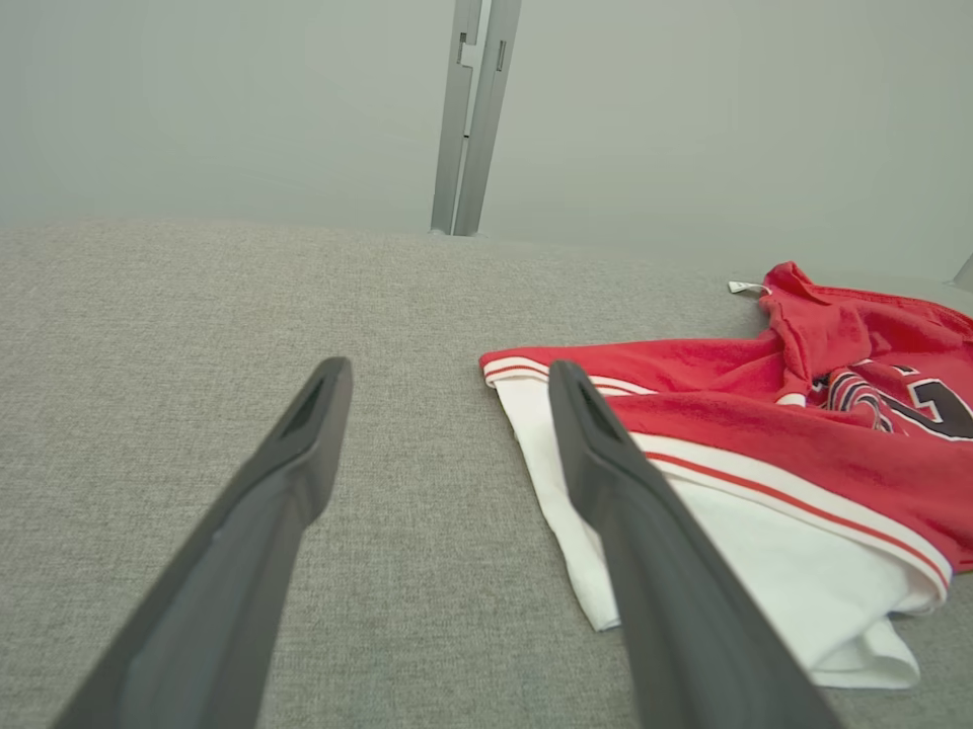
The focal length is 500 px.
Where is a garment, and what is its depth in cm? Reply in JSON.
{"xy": [861, 436], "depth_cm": 19.7}
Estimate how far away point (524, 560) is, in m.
0.189
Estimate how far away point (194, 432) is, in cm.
21.7
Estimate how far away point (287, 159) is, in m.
0.680
